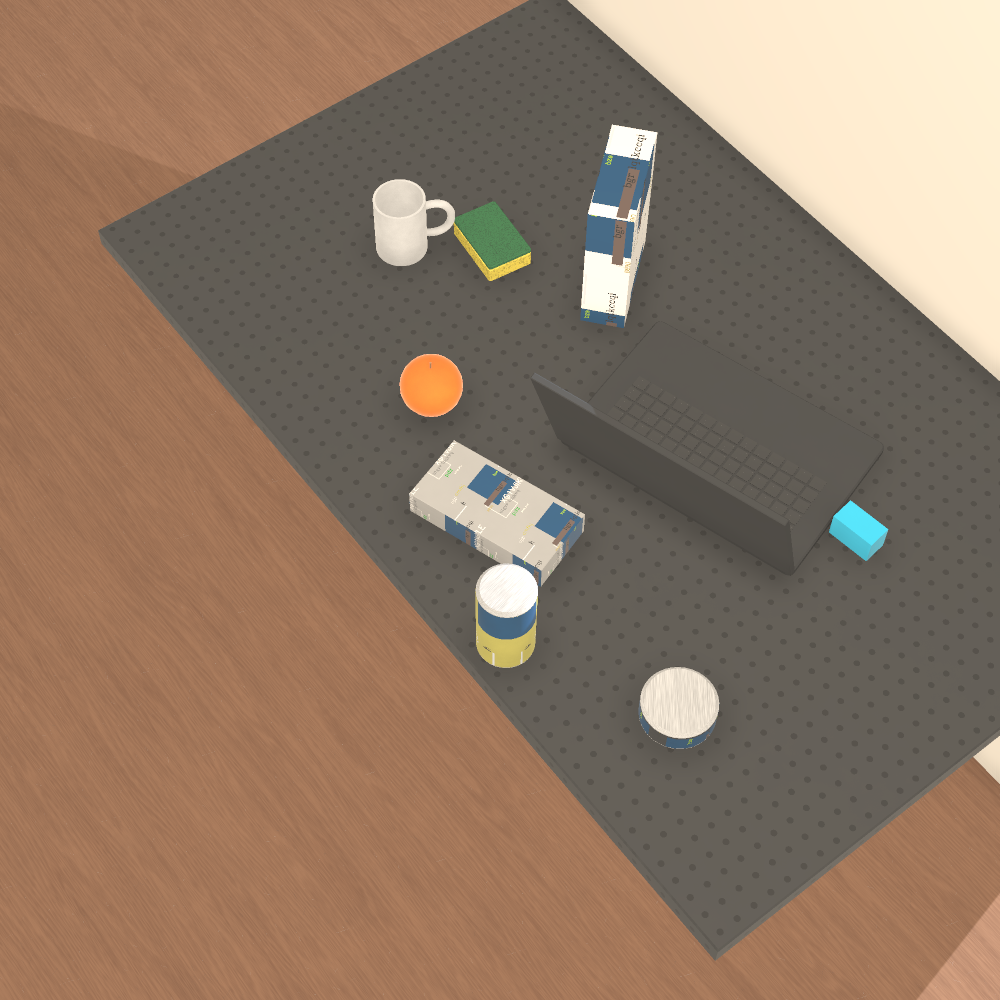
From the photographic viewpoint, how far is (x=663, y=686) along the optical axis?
199.5 cm

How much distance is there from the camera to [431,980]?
2627 mm

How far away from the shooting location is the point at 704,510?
6.805ft

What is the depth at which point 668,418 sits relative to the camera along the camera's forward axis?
87.18 inches

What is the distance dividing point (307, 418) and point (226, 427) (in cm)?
94.6

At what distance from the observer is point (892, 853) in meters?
2.736

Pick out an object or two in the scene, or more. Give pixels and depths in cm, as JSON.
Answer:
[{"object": "mug", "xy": [405, 221], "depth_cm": 228.6}, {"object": "can", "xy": [678, 707], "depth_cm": 198.2}]

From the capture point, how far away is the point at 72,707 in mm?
2855

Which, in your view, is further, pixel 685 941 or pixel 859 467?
pixel 685 941

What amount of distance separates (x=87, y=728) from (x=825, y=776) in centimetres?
130.4

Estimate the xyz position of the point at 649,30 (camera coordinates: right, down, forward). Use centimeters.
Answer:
(20.1, -63.2, 249.0)

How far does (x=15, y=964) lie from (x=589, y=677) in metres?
1.092

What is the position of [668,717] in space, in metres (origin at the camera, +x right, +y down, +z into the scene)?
(0.180, 0.232, 1.975)

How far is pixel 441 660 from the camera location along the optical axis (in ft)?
9.528

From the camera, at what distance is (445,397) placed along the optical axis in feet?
7.160

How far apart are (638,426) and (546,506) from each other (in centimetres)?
17.3

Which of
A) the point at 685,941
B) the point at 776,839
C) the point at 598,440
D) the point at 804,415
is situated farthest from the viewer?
the point at 685,941

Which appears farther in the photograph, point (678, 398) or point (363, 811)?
point (363, 811)
